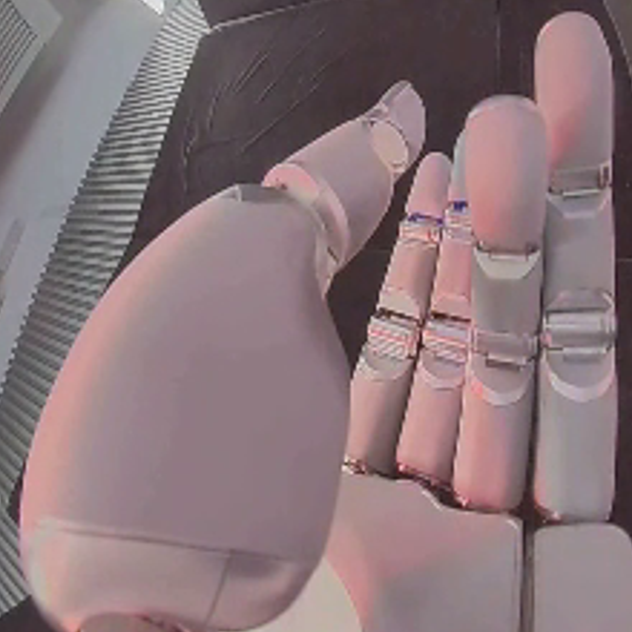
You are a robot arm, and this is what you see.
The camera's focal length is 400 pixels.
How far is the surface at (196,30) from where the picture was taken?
About 163.6 centimetres from the camera.
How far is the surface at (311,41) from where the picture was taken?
About 118.7 centimetres from the camera.
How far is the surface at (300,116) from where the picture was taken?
About 109.1 centimetres from the camera.
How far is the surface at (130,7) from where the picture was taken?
About 186.7 centimetres from the camera.
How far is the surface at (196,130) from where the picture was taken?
About 128.1 centimetres from the camera.
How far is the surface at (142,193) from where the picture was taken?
About 138.3 centimetres from the camera.
